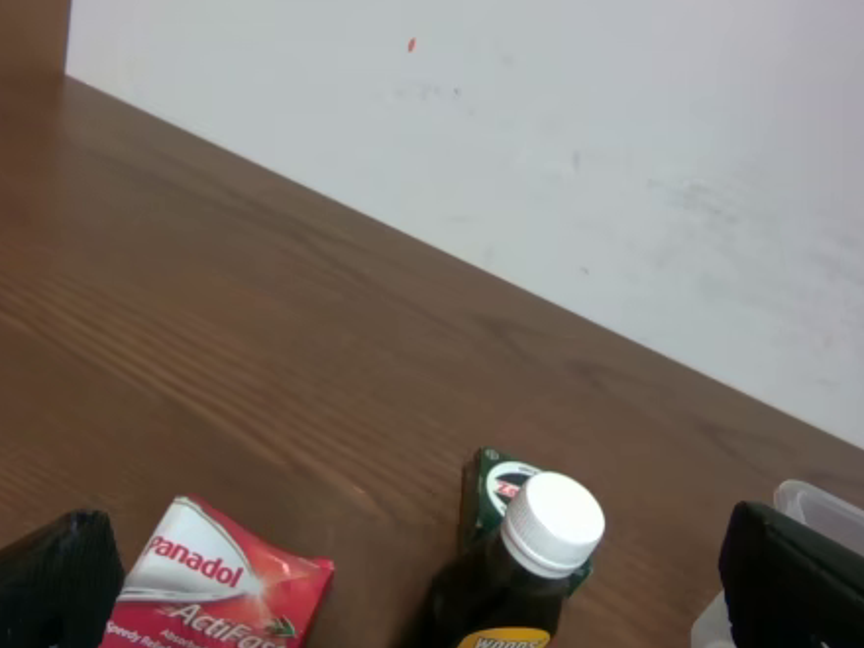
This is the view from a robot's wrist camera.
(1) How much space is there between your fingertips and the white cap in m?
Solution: 0.123 m
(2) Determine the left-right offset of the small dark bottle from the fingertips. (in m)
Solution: Right: 0.028 m
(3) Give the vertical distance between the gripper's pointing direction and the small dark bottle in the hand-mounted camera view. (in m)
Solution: Down: 0.117 m
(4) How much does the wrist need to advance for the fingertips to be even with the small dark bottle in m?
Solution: 0.078 m
